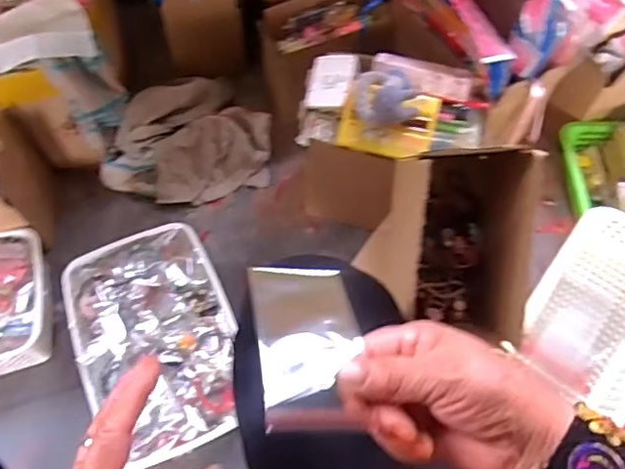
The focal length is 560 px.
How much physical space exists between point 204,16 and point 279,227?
0.374m

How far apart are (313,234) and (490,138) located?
33.2 centimetres

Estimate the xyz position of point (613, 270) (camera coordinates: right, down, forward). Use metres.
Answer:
(0.350, 0.039, 0.696)

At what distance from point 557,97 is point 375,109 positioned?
1.341 ft

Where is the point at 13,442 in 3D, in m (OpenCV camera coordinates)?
(-0.463, 0.318, 0.845)

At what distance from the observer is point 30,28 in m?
0.742

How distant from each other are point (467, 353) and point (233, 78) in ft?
2.776

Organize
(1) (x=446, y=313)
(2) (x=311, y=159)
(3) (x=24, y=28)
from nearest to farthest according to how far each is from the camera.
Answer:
1. (1) (x=446, y=313)
2. (3) (x=24, y=28)
3. (2) (x=311, y=159)

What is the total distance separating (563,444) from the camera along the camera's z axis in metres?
0.299

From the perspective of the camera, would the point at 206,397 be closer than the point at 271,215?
Yes

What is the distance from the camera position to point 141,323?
721 mm

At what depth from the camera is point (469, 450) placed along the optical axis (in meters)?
0.321

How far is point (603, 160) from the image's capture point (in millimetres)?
950

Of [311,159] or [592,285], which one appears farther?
[311,159]

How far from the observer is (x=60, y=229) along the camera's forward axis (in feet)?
2.946

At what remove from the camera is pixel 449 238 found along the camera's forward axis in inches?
27.14

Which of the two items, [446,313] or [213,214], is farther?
[213,214]

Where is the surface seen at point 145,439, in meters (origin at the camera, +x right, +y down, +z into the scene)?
(-0.206, 0.248, 0.684)

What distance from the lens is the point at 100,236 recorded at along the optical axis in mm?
908

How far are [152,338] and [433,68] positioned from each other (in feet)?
1.679

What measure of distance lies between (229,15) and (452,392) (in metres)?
0.789

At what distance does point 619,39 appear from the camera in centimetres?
84.8

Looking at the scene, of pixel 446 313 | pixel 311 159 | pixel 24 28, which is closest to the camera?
pixel 446 313
